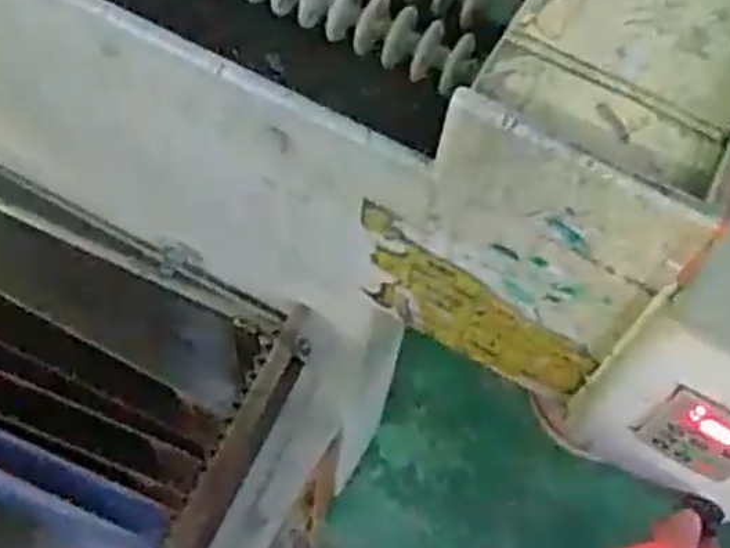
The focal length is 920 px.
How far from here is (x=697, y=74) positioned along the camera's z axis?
484mm

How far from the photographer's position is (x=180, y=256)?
0.811 metres

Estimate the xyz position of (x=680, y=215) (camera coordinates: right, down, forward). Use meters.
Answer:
(0.148, -0.028, 0.434)

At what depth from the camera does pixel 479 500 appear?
140.7 centimetres

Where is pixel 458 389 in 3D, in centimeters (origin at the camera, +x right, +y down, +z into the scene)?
(15.3, 19.0, 151.6)

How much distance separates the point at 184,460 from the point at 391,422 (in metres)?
0.826

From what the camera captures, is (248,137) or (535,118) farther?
(248,137)

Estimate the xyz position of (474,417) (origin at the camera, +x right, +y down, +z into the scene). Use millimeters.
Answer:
(177, 231, 1488)

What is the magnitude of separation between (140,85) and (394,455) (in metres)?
0.984

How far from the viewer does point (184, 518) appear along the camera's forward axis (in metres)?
0.684

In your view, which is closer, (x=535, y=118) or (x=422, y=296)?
(x=535, y=118)

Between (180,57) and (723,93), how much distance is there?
0.994 feet

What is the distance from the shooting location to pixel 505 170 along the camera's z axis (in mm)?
474

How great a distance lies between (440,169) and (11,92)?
394 mm

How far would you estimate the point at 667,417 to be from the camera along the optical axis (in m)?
0.546

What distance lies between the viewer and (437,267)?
589 mm

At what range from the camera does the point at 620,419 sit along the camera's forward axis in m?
0.585

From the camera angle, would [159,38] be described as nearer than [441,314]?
Yes

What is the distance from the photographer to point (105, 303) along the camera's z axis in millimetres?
983

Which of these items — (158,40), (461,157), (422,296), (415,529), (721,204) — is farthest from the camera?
(415,529)

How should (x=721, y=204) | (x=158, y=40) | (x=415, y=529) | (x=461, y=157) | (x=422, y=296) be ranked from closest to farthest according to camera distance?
(x=721, y=204) → (x=461, y=157) → (x=158, y=40) → (x=422, y=296) → (x=415, y=529)

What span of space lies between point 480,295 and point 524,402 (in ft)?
3.062

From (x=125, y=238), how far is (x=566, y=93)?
476mm
